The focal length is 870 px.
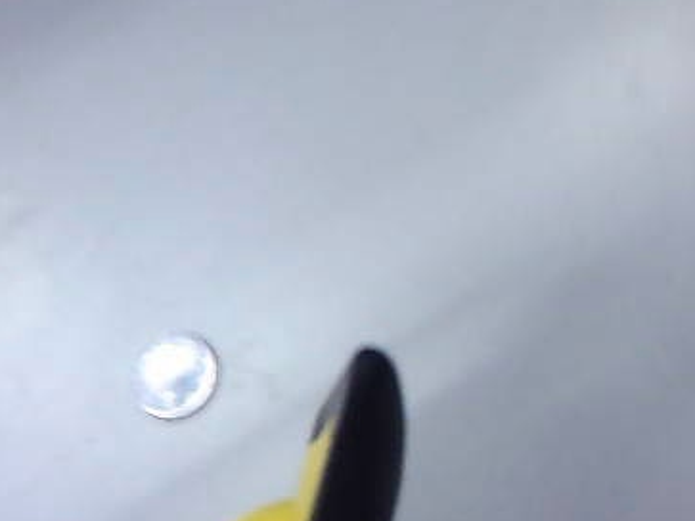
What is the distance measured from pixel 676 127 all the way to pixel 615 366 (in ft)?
0.18

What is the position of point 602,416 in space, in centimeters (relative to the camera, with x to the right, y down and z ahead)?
(4.8, 3.0, 16.5)

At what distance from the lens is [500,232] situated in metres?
0.18

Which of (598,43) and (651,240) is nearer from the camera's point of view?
(651,240)

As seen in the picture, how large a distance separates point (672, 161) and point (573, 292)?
36mm

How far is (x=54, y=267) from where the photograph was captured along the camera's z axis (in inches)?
8.34

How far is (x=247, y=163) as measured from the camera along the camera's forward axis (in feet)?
0.69

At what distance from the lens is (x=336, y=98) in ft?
0.69

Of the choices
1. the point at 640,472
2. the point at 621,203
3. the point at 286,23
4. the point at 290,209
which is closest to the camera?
the point at 640,472

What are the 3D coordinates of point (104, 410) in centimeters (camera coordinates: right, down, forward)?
(-5.3, 3.3, 19.2)

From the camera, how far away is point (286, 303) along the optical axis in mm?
192

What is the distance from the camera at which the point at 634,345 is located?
16.9cm

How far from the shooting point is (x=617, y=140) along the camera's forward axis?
0.612 feet

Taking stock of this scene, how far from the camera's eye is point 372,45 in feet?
0.70

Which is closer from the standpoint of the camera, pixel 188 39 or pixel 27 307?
pixel 27 307

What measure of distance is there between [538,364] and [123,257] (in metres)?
0.10

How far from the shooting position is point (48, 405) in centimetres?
19.7

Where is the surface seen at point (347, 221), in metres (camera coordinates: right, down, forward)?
(0.000, -0.009, 0.196)

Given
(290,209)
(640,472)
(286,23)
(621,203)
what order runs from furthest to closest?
(286,23), (290,209), (621,203), (640,472)

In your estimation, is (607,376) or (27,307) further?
(27,307)

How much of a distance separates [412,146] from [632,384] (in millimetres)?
72

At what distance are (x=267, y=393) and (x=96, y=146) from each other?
0.08 metres

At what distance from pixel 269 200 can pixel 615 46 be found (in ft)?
0.29
